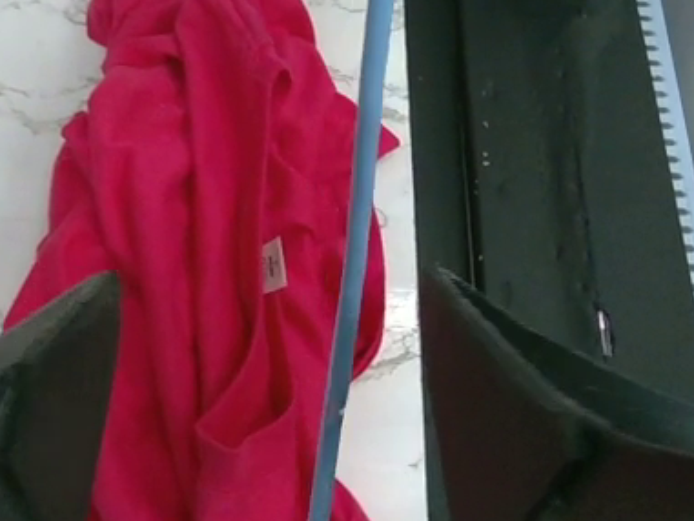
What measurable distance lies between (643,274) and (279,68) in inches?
8.92

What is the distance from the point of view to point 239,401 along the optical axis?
320mm

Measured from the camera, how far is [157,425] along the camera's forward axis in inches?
12.96

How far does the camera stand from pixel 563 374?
0.310 ft

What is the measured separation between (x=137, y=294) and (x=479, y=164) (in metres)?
0.210

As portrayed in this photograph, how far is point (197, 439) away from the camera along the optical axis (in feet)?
0.998

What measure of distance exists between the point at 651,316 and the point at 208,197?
0.242 m

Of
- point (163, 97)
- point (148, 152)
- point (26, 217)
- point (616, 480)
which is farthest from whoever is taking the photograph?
point (26, 217)

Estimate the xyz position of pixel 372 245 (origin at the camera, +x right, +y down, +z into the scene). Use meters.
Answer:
(0.013, -0.009, 0.383)

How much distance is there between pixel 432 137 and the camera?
0.432 metres

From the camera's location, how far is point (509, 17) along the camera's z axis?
0.453 m

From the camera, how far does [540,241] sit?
41.0 centimetres

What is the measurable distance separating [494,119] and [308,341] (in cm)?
18.0

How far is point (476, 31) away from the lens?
17.69 inches

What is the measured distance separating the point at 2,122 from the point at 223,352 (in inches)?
8.07

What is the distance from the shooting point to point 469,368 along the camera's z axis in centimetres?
11.3

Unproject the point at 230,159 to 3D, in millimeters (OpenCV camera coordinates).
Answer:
(-60, -52, 361)

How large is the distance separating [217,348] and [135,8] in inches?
8.31

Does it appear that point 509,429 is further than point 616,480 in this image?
Yes

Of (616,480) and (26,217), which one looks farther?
(26,217)

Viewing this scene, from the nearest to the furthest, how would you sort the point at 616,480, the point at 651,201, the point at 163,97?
1. the point at 616,480
2. the point at 163,97
3. the point at 651,201

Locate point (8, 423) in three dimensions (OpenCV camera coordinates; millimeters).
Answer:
(-41, 20, 85)

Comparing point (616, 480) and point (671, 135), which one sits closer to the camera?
point (616, 480)
